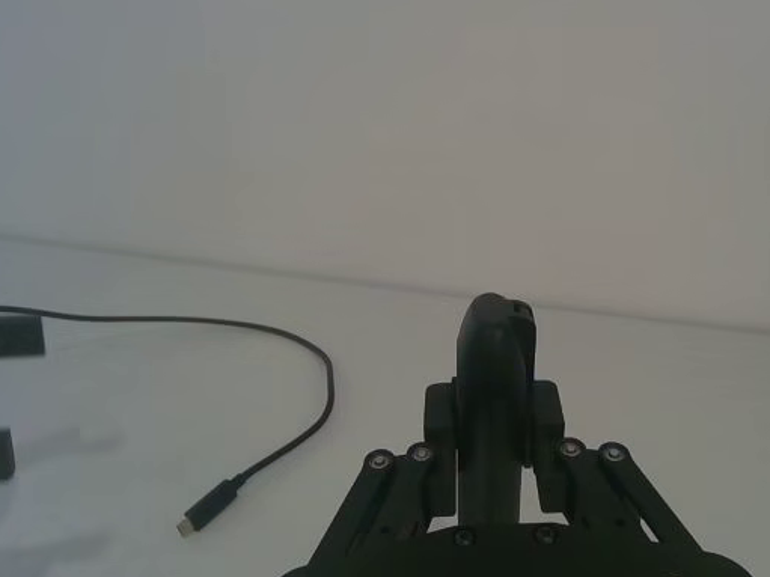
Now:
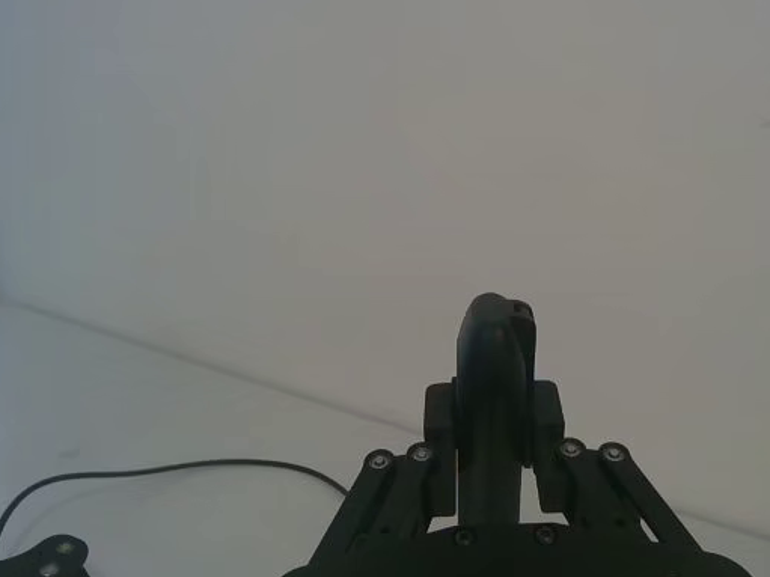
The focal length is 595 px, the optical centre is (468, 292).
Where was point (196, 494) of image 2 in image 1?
[158, 360]
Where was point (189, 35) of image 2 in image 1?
out of view
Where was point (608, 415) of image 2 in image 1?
[589, 228]
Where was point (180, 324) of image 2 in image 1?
[112, 212]
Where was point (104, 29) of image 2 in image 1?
out of view
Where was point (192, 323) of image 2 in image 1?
[125, 208]
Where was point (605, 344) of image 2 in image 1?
[578, 149]
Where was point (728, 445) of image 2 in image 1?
[716, 239]
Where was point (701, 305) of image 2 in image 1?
[677, 85]
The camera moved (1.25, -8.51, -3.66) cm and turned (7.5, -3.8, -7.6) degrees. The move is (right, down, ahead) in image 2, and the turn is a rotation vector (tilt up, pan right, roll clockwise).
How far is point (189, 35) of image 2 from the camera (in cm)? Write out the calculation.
Same point in image 1: out of view, so can't triangulate
Depth by eye: about 56.8 cm
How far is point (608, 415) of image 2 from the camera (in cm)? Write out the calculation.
Same point in image 1: (589, 228)
Lens distortion: small
Without the rotation = (589, 228) rotated by (-7.5, 3.8, 7.6) degrees = (632, 325)
Shift in y = 325 - 415 = -90 px
Pixels from centre = 325 - 292 = 33 px
Depth = (focal length * move down - pixels from centre * move ahead) / shift = (595 * (-8.51) - 33 * (-3.66)) / (-90) = (-5063.45 - (-120.78)) / (-90) = -4942.67 / (-90) = 54.9 cm
